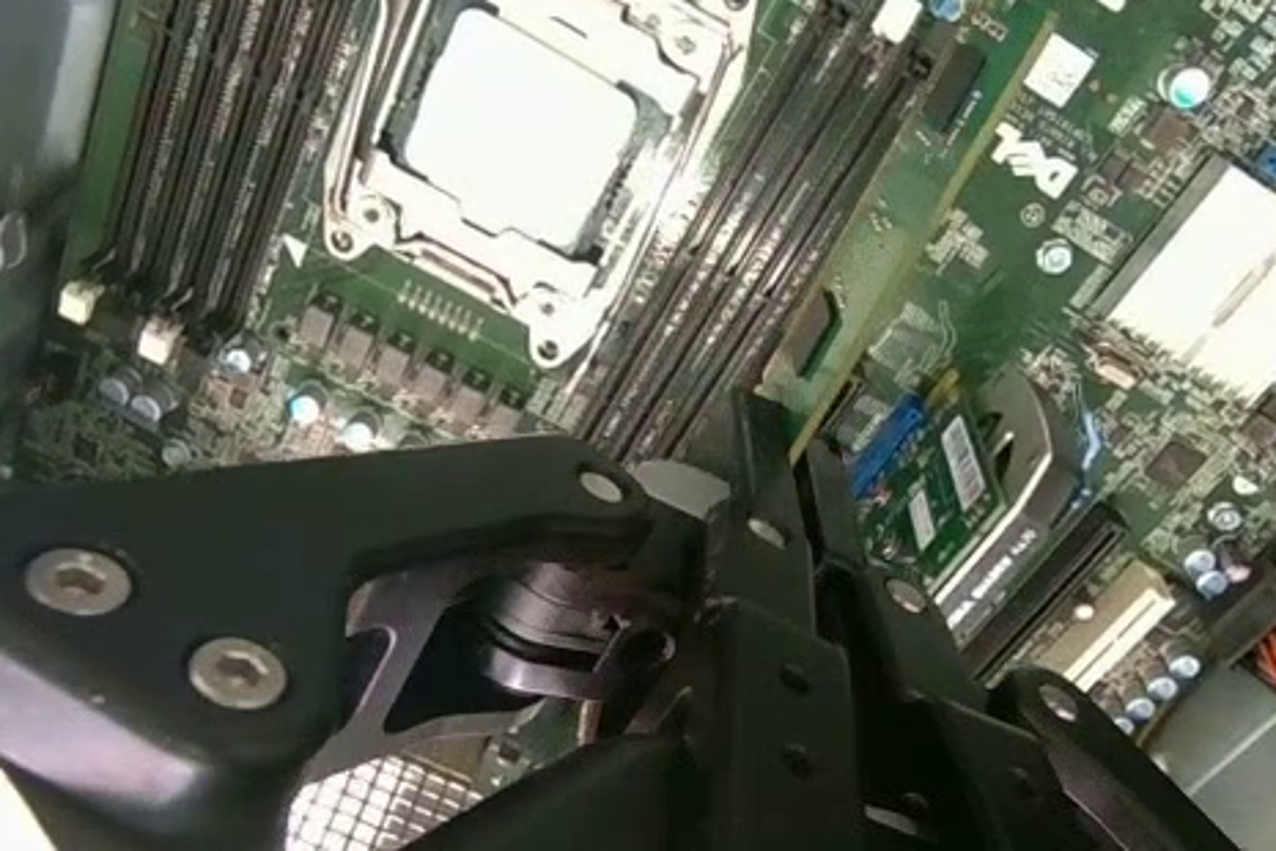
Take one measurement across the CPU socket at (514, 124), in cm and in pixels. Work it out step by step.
Actual span ≈ 7.9 cm
Endpoints: (357, 69), (693, 188)
Span in pixels = √((693 - 357)² + (188 - 69)²) = 356 px
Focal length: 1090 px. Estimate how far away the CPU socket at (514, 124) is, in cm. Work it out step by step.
Distance = focal length × actual span / span in pixels = 1090 × 7.9 / 356 = 24.2 cm
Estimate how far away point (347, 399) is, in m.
0.29
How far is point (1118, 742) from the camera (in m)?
0.12
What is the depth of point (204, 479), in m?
0.09
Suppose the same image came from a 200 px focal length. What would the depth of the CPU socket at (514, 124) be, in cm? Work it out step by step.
Distance = focal length × actual span / span in pixels = 200 × 7.9 / 356 = 4.4 cm
